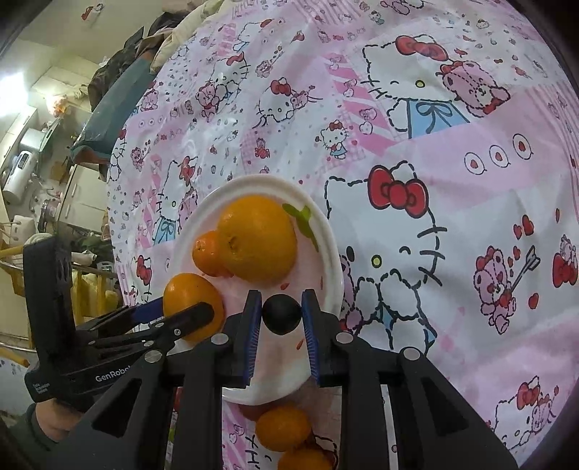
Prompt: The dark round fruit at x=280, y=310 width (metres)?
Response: approximately 0.022 m

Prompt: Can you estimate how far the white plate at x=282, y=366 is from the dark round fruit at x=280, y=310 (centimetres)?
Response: approximately 6.5 cm

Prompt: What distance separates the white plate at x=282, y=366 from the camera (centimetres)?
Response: approximately 14.6 cm

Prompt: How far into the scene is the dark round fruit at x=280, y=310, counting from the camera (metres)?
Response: approximately 0.113 m

